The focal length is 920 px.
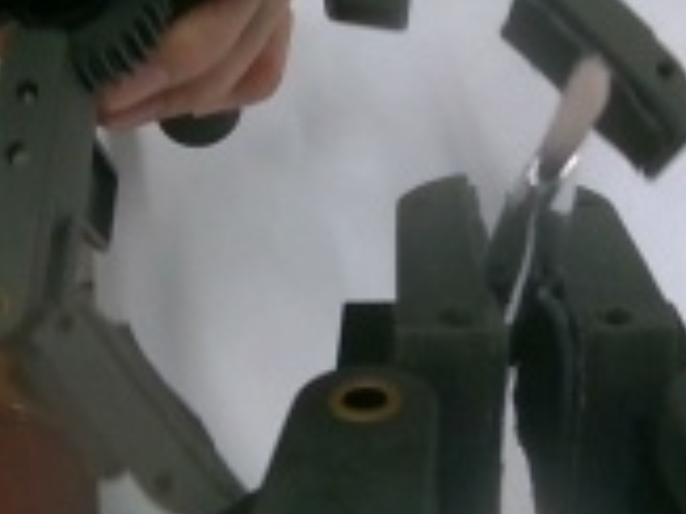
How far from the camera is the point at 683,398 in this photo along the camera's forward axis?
69 millimetres

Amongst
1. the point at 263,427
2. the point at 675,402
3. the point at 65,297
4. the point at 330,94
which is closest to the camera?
the point at 675,402

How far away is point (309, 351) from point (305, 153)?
0.067 meters

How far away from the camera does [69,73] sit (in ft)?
0.486

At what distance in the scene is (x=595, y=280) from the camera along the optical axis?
8.2cm

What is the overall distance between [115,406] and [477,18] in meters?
0.200

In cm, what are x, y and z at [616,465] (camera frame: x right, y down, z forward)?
(2.4, 1.8, 7.9)

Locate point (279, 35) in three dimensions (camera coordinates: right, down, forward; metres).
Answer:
(-0.014, -0.051, 0.210)

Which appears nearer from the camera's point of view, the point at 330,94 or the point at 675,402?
the point at 675,402

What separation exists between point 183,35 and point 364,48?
13.2 centimetres

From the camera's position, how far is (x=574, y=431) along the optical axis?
0.079 metres

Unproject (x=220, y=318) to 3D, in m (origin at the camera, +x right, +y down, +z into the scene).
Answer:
(-0.035, 0.018, 0.274)

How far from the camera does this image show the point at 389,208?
0.886ft

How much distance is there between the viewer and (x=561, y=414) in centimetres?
8.1

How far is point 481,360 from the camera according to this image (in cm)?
7.7

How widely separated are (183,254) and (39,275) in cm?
15.2

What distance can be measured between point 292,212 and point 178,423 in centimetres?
15.2

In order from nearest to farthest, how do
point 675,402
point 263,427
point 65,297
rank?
point 675,402 < point 65,297 < point 263,427

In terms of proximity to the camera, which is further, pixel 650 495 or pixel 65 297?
pixel 65 297

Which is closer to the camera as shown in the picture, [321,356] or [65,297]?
[65,297]

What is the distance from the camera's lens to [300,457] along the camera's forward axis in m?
0.066

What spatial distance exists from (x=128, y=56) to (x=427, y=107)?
142 millimetres

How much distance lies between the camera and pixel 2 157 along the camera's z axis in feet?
0.463
